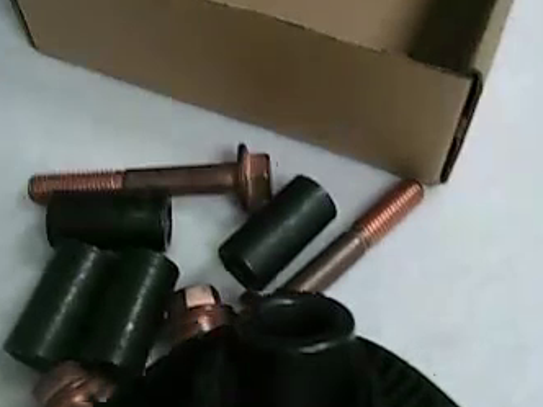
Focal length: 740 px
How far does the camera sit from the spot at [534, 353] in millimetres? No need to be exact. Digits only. 207
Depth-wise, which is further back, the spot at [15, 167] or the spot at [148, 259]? spot at [15, 167]
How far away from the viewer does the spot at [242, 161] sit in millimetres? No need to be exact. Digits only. 227
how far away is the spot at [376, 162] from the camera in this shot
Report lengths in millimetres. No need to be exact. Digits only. 237
